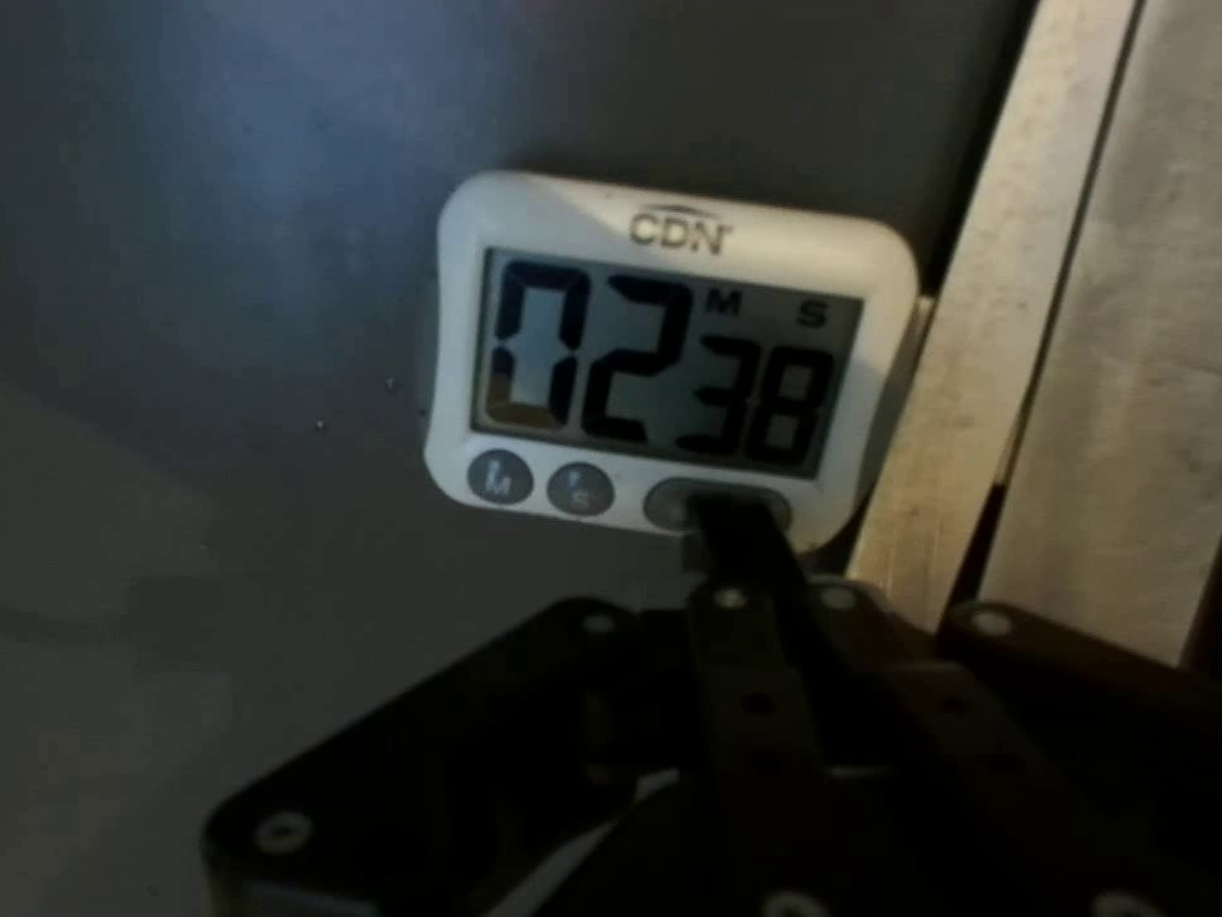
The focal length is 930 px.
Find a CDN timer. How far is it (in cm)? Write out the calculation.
Position in the image: (559, 203)
Opposite edges: (435, 332), (884, 393)
Apparent size = √((884 − 435)² + (393 − 332)²) = 453 px
Actual size ≈ 7.7 cm
Distance from the camera = focal length × actual size / apparent size = 930 × 7.7 / 453 = 15.8 cm
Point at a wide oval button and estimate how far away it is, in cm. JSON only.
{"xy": [668, 501], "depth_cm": 17.0}
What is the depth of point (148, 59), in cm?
17.2
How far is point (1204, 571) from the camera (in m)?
0.183
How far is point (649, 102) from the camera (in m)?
0.166
